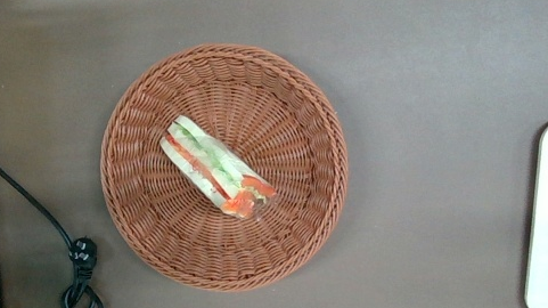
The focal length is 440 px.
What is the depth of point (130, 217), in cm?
54.7
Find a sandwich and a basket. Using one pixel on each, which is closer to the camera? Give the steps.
Sandwich: at (217, 168), depth ~ 46.5 cm
Basket: at (293, 120), depth ~ 54.5 cm
Compare the depths: 46.5 < 54.5
Closer: sandwich
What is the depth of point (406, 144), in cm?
55.6
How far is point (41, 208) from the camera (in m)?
0.596
